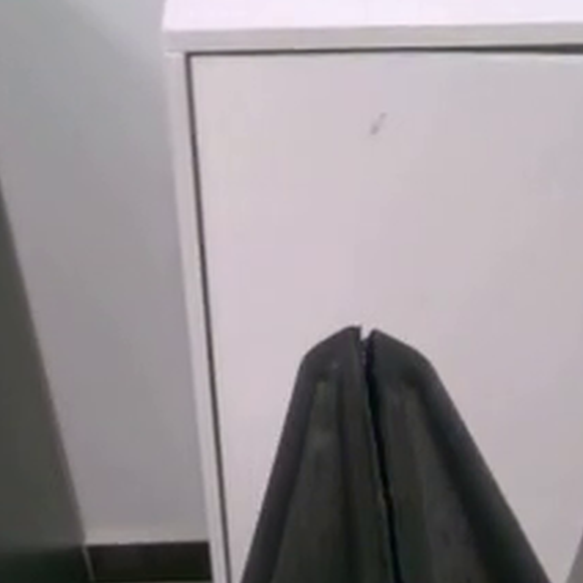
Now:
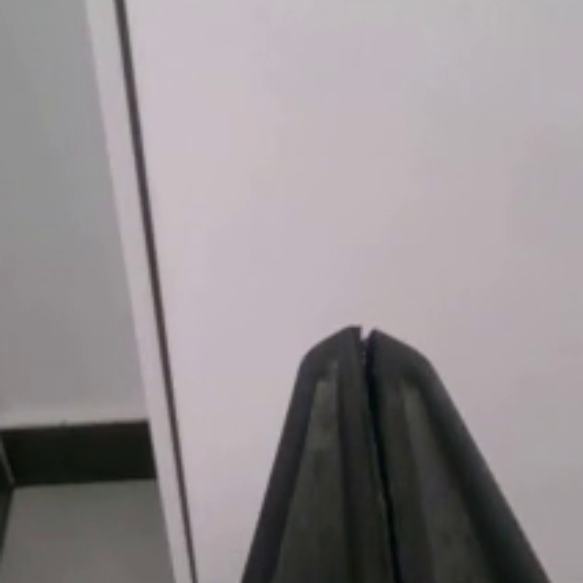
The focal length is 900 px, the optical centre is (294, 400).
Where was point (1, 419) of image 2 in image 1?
[88, 537]
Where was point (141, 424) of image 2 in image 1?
[195, 543]
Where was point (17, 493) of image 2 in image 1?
out of view
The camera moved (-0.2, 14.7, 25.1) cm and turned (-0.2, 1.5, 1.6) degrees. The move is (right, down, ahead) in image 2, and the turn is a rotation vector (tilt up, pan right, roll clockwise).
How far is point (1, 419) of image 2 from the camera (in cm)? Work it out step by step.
Same point in image 1: (88, 537)
Lens distortion: small
Without the rotation = (88, 537) rotated by (0.2, -1.5, -1.6) degrees = (67, 541)
Parallax in y = 541 - 419 = 122 px
Pixels from centre = 541 - 400 = 141 px
Depth = (focal length · move down - pixels from centre · move ahead) / parallax = (900 · 14.7 - 141 · 25.1) / 122 = (13230 - 3539.1) / 122 = 9690.9 / 122 = 79.4 cm
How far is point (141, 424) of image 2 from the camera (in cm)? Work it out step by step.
Same point in image 1: (195, 543)
Lens distortion: small
Without the rotation = (195, 543) rotated by (0.2, -1.5, -1.6) degrees = (175, 543)
Parallax in y = 543 - 424 = 119 px
Pixels from centre = 543 - 400 = 143 px
Depth = (focal length · move down - pixels from centre · move ahead) / parallax = (900 · 14.7 - 143 · 25.1) / 119 = (13230 - 3589.3) / 119 = 9640.7 / 119 = 81.0 cm
